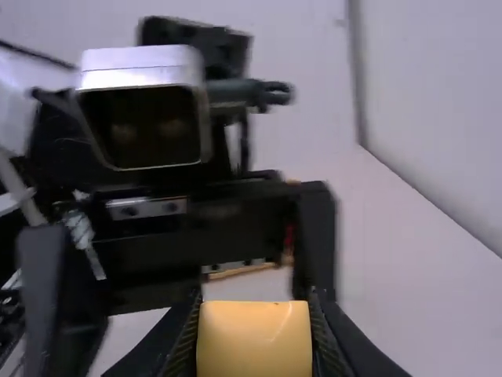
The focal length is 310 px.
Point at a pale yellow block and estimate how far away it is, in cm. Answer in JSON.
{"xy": [248, 339], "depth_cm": 8.2}
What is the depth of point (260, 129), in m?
0.801
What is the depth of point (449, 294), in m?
0.388
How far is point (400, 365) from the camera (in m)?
0.325
